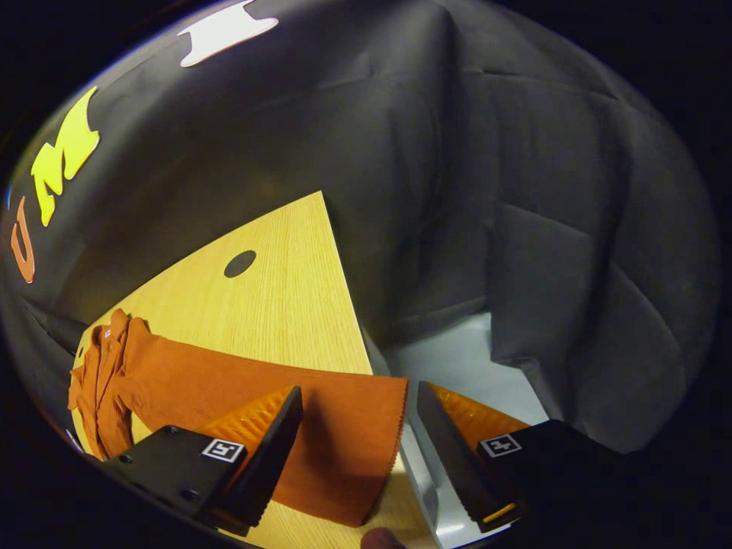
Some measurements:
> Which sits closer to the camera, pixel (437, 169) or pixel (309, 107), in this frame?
Pixel (309, 107).
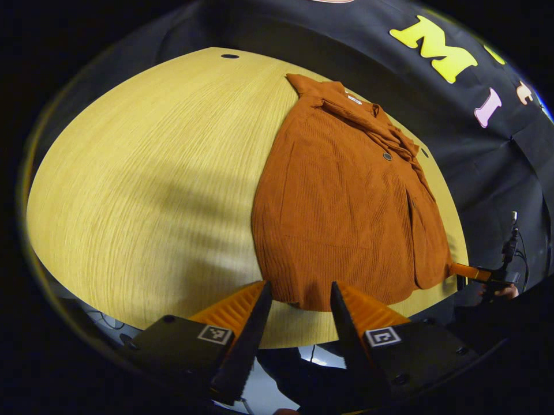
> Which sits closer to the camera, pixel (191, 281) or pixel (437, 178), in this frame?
Pixel (191, 281).
